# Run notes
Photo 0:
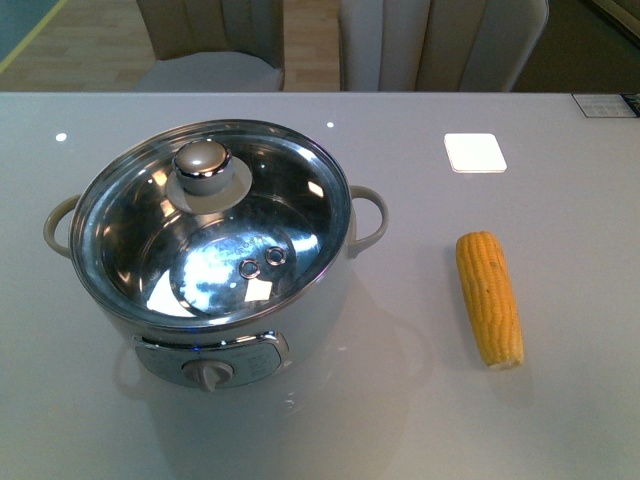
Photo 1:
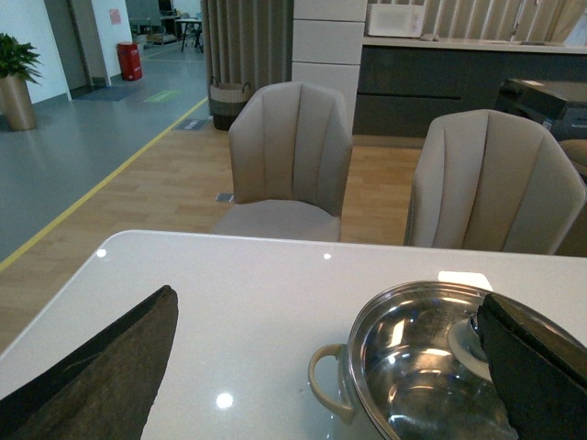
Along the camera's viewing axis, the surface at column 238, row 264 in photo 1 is 71.0 cm out.
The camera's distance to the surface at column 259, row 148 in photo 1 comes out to 147.5 cm.
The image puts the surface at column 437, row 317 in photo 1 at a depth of 42.6 cm.
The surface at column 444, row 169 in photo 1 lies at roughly 109.8 cm from the camera.
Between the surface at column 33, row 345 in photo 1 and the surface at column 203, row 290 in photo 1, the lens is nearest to the surface at column 33, row 345 in photo 1.
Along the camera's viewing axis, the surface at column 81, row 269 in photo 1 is 68.1 cm out.
